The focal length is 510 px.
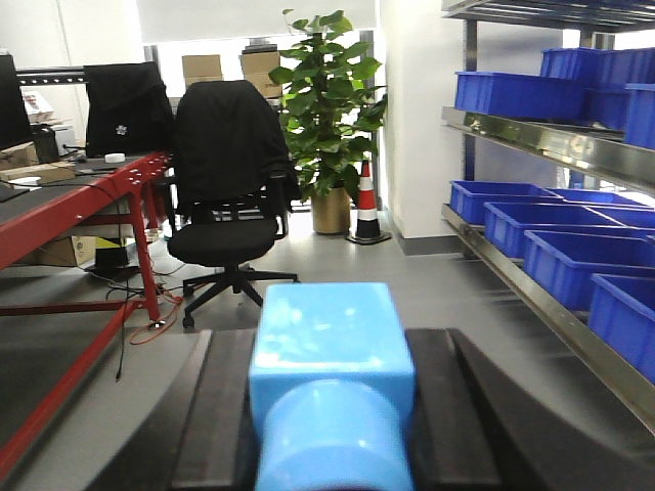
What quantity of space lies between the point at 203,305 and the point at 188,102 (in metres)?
1.03

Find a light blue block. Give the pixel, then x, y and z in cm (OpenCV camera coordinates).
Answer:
[330, 327], at (0.0, 1.8, 9.4)

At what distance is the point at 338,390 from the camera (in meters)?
0.08

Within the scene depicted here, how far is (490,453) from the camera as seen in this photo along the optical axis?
7.6 centimetres

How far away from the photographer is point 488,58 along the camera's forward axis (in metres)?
2.73

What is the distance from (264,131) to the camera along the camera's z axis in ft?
8.35

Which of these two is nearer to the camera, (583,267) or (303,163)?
(583,267)

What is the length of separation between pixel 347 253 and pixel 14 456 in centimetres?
204.8

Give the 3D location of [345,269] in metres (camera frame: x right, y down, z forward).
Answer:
(0.092, 0.232, 2.902)

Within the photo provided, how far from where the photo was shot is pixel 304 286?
0.11 metres

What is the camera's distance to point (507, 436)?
0.07 m

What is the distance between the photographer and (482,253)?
2.22 metres

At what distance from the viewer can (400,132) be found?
113.55 inches

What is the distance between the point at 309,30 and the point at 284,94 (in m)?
0.44

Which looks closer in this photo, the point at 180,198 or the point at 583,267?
the point at 583,267

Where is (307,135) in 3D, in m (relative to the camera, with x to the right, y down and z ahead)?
(-0.142, -0.613, 3.285)

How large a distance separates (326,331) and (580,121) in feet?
7.77

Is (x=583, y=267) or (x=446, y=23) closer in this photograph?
(x=583, y=267)
